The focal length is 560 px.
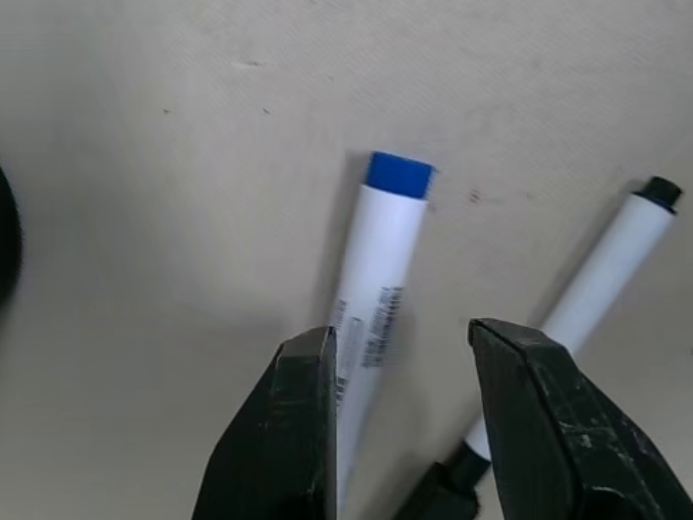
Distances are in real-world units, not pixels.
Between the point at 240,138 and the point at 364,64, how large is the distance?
0.031m

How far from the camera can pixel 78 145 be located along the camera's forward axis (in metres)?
0.128

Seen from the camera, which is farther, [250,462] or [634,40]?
[634,40]

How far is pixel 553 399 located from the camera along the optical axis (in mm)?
73

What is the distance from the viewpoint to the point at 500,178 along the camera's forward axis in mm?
125

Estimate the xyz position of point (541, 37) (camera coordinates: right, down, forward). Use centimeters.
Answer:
(4.1, -4.7, 11.9)

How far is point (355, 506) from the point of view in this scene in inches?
5.82

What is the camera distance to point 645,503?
6.1cm

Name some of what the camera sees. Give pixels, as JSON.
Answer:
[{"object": "white band", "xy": [574, 290]}]

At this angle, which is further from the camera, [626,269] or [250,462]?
[626,269]

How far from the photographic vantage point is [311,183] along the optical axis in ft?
0.420

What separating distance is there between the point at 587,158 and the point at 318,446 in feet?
0.299

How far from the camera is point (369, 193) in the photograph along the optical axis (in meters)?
0.124

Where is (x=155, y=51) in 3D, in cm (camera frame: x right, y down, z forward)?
(-4.2, -4.5, 12.3)

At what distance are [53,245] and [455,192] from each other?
0.096 meters

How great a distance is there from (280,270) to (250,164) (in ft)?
0.084

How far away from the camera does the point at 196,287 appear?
0.442 feet
